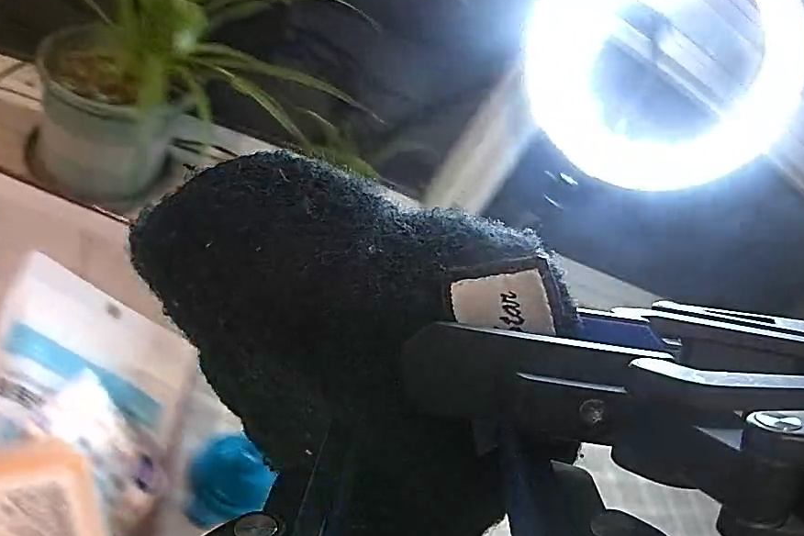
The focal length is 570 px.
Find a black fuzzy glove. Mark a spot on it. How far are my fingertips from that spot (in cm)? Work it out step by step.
Where the fingertips would meet: at (435, 421), depth ≈ 13.1 cm
Black fuzzy glove: at (335, 289), depth ≈ 11.2 cm
Forward = object depth - fingertip depth = 11.2 - 13.1 = -1.9 cm
Right of the fingertips ≈ -2.0 cm
Down from the fingertips ≈ -3.2 cm
Total distance = √(forward² + right² + down²) = √((-1.9)² + (-2.0)² + (-3.2)²) = 4.2 cm
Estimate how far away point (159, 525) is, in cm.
29.4
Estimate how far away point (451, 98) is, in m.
0.615
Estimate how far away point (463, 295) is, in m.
0.120
